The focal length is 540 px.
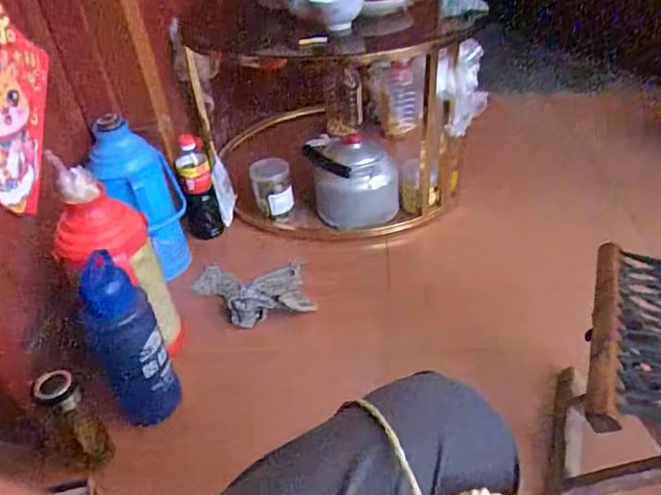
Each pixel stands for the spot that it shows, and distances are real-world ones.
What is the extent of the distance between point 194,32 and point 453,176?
65.3 centimetres

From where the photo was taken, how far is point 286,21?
1.064 metres

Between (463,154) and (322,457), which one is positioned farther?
(463,154)

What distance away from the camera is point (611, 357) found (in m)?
0.606

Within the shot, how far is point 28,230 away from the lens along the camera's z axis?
0.861 m

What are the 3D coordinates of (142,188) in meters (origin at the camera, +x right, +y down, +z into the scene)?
(-0.379, -0.119, 1.083)

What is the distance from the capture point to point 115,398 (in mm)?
880

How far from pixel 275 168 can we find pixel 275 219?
0.147 meters

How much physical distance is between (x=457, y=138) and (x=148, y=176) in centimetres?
66.9

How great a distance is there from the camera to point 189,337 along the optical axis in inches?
43.74

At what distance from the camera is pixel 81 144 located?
1.135 meters

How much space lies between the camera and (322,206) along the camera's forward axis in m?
1.290

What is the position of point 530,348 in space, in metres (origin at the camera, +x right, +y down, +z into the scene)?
(0.378, 0.190, 1.014)

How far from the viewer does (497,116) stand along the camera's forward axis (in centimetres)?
118.1

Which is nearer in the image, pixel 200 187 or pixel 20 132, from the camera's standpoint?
pixel 20 132

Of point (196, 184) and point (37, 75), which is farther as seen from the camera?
point (196, 184)

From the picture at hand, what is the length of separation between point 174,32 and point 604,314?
97.3 cm

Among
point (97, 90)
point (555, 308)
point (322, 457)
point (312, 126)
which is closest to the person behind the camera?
point (322, 457)

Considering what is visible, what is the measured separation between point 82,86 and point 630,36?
1.151 metres

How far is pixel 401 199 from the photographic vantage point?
128.7cm

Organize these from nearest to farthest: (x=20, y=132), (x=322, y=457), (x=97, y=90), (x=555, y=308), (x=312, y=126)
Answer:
1. (x=322, y=457)
2. (x=20, y=132)
3. (x=555, y=308)
4. (x=97, y=90)
5. (x=312, y=126)

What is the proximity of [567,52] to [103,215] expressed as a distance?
0.977 metres

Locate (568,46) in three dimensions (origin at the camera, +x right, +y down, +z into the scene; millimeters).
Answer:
(501, -423, 1129)
